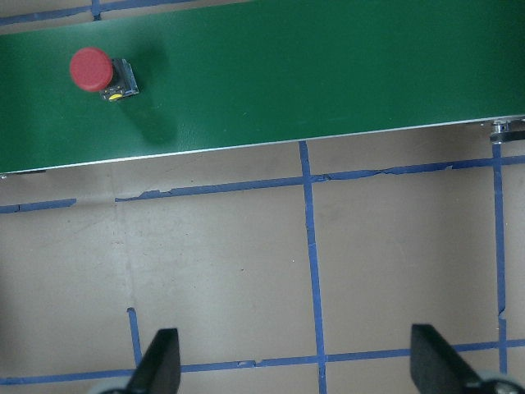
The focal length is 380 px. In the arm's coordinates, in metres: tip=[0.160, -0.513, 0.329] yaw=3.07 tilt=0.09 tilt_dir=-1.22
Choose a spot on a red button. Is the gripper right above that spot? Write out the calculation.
Red button: at (90, 66)
Spot straight below the gripper: (284, 234)
Offset right in the image ≈ -0.181 m
Offset up in the image ≈ 0.180 m
Image right, in the arm's axes = (cos(yaw), sin(yaw)) = (cos(3.07), sin(3.07)) = (-0.997, 0.072)
Image up, in the arm's axes = (-sin(yaw), cos(yaw)) = (-0.072, -0.997)
Move = offset right × image right + offset up × image up = -0.181 × (-0.997, 0.072) + 0.180 × (-0.072, -0.997) = (0.167, -0.192) m
Target = tip + move = (0.160, -0.513) + (0.167, -0.192) = (0.327, -0.705) m
Length of the move = √(0.167² + (-0.192)²) = 0.254 m
Lined up (within 0.02 m)? 0.254 ≥ 0.02, so no
